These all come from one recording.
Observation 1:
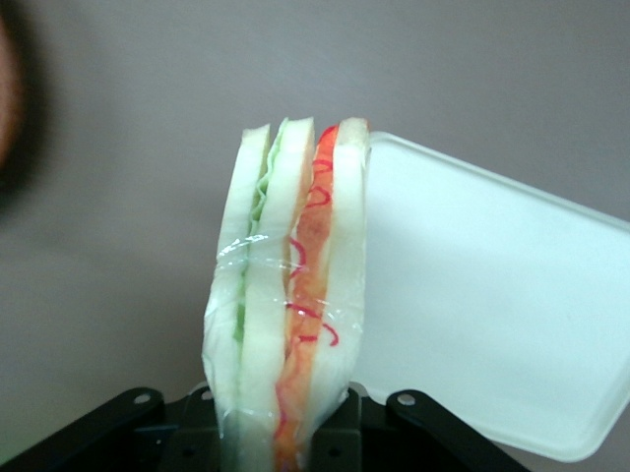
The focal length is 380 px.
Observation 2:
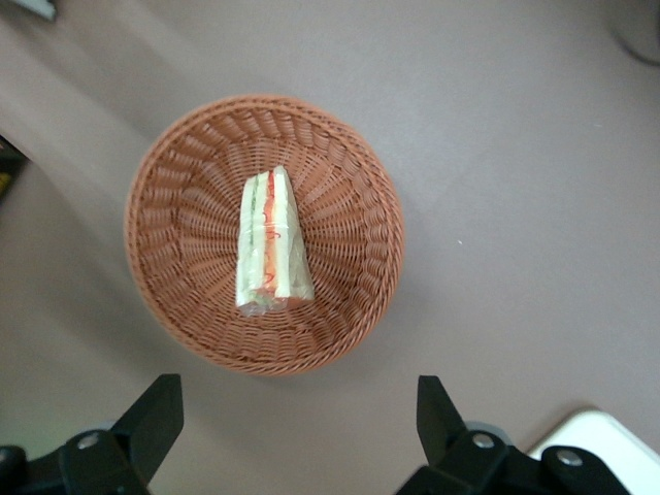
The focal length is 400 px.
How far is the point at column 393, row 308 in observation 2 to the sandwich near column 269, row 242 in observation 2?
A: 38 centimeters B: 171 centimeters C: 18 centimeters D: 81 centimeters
C
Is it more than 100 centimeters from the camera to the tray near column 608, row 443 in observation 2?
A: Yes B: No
B
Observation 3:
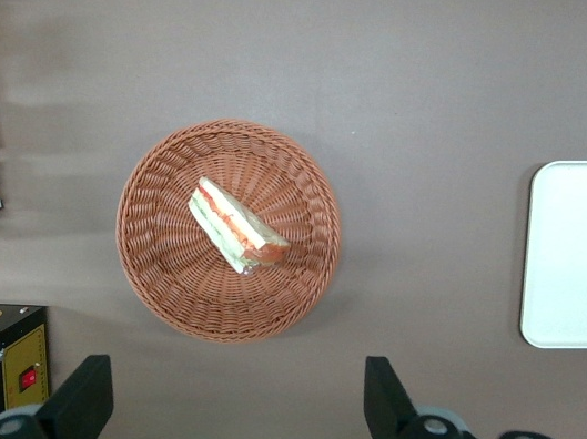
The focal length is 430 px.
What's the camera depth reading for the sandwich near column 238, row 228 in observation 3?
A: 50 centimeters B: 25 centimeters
A
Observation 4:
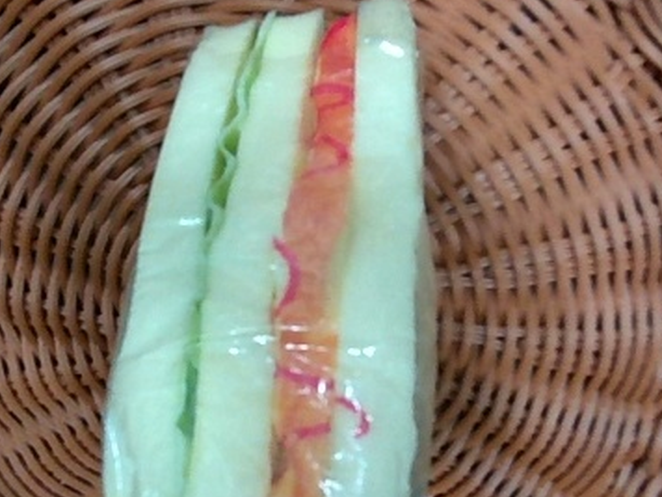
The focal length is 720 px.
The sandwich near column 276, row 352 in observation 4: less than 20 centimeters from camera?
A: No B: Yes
B
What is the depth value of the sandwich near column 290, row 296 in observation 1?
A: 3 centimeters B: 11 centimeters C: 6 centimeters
B
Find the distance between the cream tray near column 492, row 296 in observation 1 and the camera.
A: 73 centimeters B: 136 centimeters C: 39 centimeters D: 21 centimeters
C
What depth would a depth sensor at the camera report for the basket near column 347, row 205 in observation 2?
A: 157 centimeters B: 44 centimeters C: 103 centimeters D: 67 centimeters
B
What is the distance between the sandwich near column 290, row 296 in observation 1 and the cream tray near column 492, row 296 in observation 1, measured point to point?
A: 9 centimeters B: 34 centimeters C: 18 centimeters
B
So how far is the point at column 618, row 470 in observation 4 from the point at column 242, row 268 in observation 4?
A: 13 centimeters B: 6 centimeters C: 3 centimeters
A
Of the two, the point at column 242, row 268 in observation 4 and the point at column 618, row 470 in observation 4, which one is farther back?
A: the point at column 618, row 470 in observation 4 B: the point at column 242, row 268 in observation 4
A
